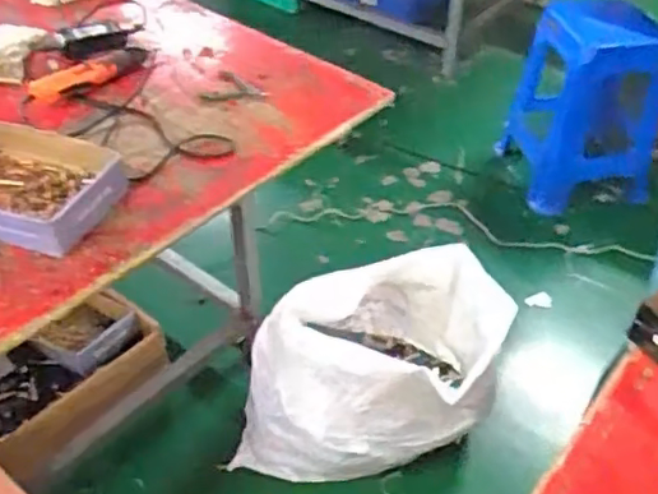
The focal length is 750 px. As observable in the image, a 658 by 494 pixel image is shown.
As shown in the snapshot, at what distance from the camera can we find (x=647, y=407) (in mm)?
863

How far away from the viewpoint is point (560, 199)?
2208 mm

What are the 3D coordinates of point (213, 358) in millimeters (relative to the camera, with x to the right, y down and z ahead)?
(-265, 258, 1773)

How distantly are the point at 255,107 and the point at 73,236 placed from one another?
16.03 inches

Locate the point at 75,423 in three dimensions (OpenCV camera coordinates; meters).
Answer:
(-0.524, 0.367, 1.612)

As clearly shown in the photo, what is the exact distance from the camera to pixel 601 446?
2.733 ft

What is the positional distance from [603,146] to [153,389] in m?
1.54

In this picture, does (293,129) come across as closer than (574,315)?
Yes

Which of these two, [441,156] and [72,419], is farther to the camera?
[441,156]

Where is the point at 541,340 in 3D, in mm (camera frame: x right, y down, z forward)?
(618, 270, 2135)

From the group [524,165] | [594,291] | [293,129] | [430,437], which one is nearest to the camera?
[293,129]

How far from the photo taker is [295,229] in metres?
2.29

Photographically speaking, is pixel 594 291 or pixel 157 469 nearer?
pixel 157 469

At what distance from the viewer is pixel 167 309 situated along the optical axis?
203.6 cm

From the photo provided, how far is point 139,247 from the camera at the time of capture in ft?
3.50

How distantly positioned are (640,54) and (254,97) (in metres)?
1.26

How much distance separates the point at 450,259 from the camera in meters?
1.58

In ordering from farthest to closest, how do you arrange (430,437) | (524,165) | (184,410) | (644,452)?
(524,165) → (184,410) → (430,437) → (644,452)

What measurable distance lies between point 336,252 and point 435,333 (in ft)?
2.32

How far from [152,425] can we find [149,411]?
30 millimetres

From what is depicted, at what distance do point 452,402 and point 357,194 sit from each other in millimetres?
1088

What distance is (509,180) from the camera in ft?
7.71

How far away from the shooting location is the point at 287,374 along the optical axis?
137.2 cm
